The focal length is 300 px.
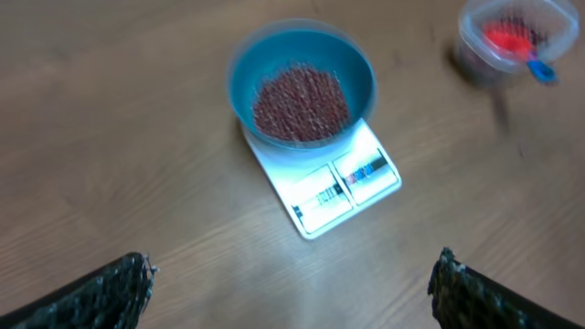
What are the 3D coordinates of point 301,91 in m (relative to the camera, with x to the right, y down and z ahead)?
(0.010, -0.097, 0.392)

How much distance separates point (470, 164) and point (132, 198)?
46.6cm

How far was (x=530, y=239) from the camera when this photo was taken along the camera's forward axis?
1.246ft

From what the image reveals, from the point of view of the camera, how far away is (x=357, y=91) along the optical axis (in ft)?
1.251

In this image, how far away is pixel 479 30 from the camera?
1.517 ft

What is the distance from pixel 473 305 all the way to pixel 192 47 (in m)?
0.520

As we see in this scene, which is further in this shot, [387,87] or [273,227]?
[387,87]

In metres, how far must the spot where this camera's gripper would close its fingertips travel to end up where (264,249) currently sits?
0.283

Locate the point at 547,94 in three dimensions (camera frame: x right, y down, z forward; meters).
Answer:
(0.404, -0.113, 0.467)

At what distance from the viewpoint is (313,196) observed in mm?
375

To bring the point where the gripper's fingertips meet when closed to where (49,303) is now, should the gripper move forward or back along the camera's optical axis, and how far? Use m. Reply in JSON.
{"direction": "back", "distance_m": 0.033}

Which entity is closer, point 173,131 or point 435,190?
point 435,190

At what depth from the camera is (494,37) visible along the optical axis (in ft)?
1.504

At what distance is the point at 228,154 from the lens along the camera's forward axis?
1.362 feet

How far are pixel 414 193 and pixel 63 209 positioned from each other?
1.513 ft

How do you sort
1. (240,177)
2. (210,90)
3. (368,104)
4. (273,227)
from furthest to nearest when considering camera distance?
(210,90)
(240,177)
(273,227)
(368,104)

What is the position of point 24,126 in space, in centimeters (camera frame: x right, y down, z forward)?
(-39.0, -5.7, 42.5)

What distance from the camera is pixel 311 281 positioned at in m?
0.354

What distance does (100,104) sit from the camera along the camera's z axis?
0.443 m

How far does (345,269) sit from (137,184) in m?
0.293

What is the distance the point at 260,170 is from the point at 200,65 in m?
0.208

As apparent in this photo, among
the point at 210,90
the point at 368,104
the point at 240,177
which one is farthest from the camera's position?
the point at 210,90

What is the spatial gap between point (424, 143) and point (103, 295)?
432mm

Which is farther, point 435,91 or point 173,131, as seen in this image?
point 435,91

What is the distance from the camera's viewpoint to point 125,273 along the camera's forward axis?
8.4 centimetres

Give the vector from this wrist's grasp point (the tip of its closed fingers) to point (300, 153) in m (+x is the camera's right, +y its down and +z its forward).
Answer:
(0.009, -0.047, 0.246)

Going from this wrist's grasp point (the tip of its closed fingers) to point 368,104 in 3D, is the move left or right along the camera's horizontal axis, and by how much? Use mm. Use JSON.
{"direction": "right", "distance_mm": 90}
